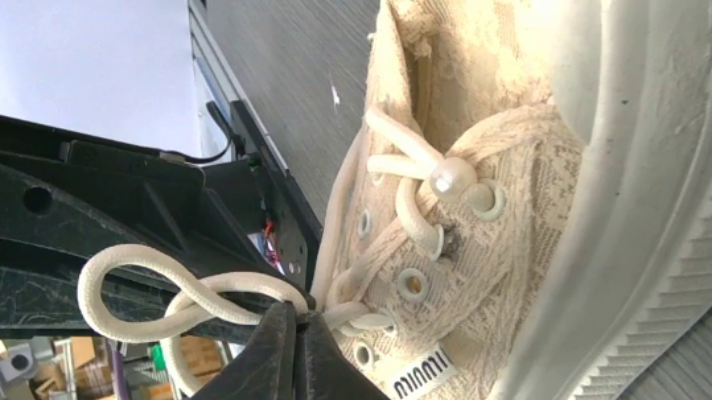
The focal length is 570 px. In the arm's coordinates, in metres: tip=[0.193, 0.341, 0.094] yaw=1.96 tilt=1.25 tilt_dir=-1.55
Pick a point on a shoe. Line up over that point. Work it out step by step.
Shoe: at (612, 64)
Spot straight below the gripper: (359, 305)
Error right in the picture ≈ 0.044 m
Error up in the picture ≈ 0.071 m
Picture right, in the arm's axes = (cos(yaw), sin(yaw)) = (cos(1.96), sin(1.96)) = (-0.379, 0.925)
Picture up, in the arm's axes = (-sin(yaw), cos(yaw)) = (-0.925, -0.379)
Move = error right * picture right + error up * picture up = 0.044 * (-0.379, 0.925) + 0.071 * (-0.925, -0.379) = (-0.082, 0.014) m
New position = tip + move = (0.193, 0.341) + (-0.082, 0.014) = (0.111, 0.355) m
Distance to move = sqrt((-0.082)^2 + 0.014^2) = 0.083 m
Lined up to begin with (within 0.02 m)? 0.083 >= 0.02, so no
